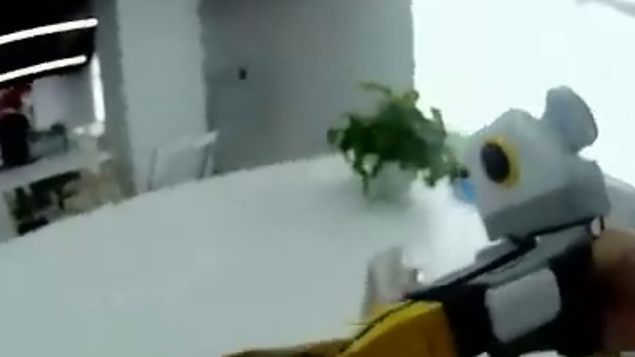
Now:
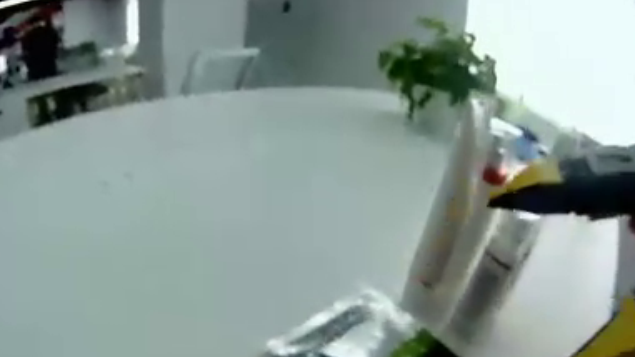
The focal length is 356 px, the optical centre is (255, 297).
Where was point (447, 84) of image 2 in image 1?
[395, 152]
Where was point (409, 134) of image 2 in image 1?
[364, 206]
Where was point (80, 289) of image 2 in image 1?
out of view
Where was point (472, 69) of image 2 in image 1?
[418, 131]
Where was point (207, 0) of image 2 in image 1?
[166, 78]
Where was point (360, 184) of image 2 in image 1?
[312, 289]
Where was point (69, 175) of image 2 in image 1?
[50, 304]
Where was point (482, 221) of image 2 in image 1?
hidden
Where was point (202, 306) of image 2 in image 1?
out of view
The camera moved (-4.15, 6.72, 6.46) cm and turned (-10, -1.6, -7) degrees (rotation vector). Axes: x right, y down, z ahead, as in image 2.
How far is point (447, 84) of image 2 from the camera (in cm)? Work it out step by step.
Same point in image 1: (395, 152)
Lens distortion: too large to triangulate
Depth by eye ≈ 68.6 cm
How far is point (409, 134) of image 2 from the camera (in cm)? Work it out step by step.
Same point in image 1: (364, 206)
Lens distortion: too large to triangulate
Depth by eye ≈ 76.0 cm
